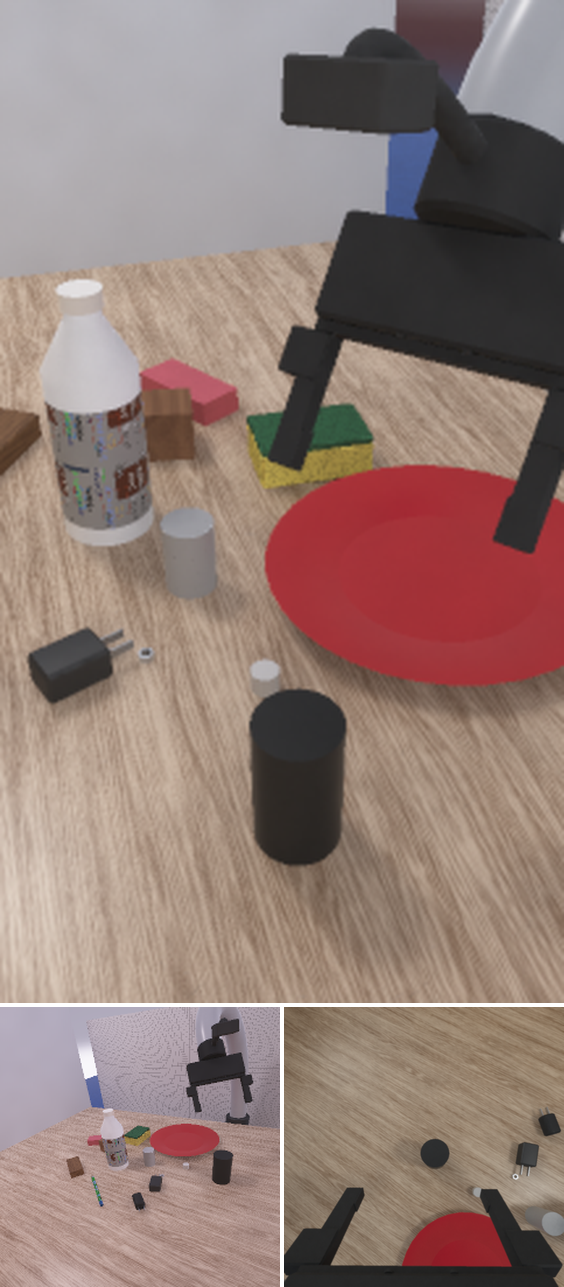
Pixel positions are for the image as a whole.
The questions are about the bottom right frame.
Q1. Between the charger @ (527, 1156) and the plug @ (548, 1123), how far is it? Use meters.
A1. 0.078m

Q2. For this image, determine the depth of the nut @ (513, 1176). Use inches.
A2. 12.8in

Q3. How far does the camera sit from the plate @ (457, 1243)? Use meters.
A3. 0.314m

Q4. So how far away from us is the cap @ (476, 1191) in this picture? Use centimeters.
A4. 31.7cm

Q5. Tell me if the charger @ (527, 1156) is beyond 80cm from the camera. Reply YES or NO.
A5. NO

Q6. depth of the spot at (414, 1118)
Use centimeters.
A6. 36.6cm

